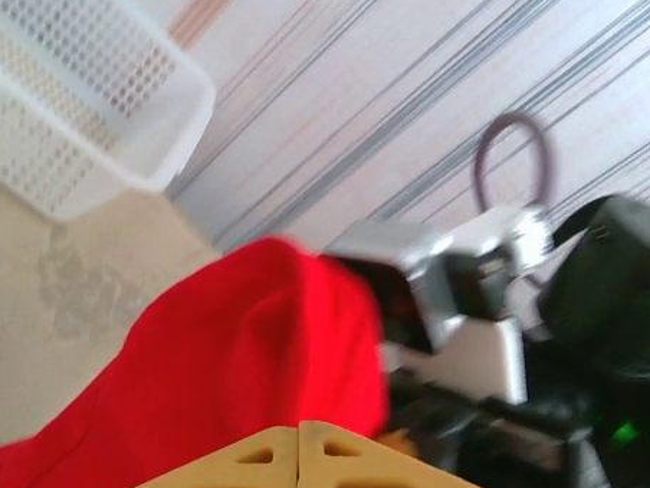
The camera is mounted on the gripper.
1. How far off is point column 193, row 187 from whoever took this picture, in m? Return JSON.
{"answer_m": 0.672}
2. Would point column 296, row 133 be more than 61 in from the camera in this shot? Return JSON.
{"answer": false}
